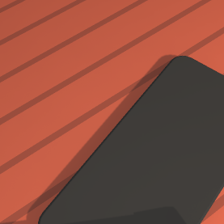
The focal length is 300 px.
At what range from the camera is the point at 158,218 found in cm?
17.1

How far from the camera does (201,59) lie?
0.234 meters

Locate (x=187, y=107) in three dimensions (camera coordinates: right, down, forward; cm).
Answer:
(5.1, -0.3, 20.5)

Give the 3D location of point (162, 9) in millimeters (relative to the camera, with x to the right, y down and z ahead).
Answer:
(43, -87, 261)

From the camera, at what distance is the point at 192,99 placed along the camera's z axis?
0.683 feet

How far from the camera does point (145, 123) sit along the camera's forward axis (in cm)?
20.1

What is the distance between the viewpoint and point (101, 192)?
180mm

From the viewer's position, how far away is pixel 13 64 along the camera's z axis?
241 mm

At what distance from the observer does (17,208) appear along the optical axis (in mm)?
186

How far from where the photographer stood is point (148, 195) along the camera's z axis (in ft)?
0.584
